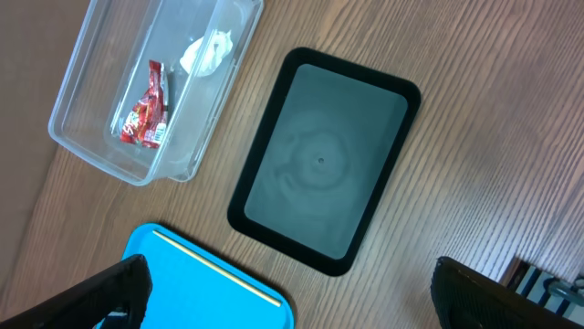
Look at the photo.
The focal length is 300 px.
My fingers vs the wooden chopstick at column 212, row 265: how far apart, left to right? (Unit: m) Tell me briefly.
Roughly 0.124m left for the wooden chopstick at column 212, row 265.
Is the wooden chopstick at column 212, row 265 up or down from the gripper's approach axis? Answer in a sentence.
Go down.
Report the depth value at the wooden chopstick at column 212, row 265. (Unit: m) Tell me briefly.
Estimated at 0.468m.
